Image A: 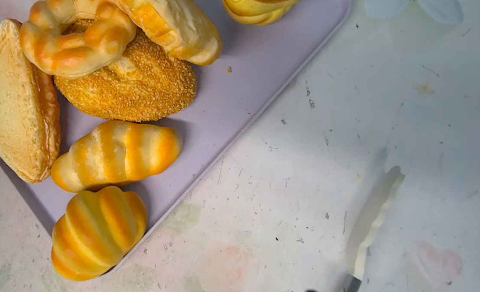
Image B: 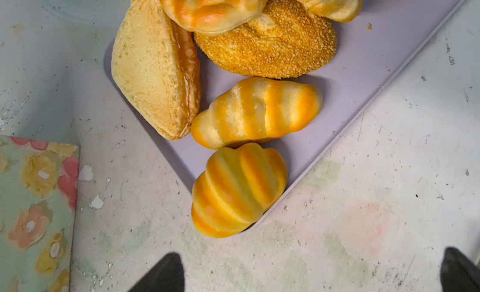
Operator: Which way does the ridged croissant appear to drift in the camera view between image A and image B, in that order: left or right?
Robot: Right.
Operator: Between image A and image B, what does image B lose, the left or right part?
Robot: Right.
